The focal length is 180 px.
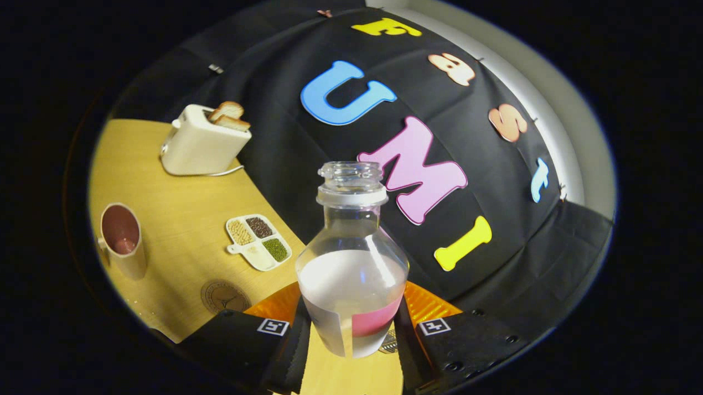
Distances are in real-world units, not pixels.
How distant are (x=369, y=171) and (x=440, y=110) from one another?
696 millimetres

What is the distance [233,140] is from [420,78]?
72.5 cm

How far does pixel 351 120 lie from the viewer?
59.4 cm

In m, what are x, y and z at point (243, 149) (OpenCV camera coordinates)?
(-0.443, -0.233, 0.630)

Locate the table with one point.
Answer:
(179, 220)

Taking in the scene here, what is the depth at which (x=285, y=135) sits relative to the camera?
24.22 inches

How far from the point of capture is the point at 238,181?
0.527 meters

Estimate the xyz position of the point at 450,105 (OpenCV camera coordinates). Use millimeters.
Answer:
(395, -433, 561)

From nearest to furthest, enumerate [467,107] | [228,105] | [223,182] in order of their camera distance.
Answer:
[228,105] → [223,182] → [467,107]

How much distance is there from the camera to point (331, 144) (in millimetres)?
611

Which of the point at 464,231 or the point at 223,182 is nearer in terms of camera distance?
the point at 223,182

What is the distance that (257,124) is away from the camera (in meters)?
0.614

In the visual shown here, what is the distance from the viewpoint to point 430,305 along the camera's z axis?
0.086 metres

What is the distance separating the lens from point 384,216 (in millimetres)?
633

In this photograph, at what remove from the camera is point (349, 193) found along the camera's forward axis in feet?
0.279

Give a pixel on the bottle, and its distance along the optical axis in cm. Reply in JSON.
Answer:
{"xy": [352, 263], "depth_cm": 8.3}

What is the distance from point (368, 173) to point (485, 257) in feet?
2.909

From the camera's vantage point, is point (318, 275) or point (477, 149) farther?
point (477, 149)

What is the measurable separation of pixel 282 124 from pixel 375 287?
0.707 metres
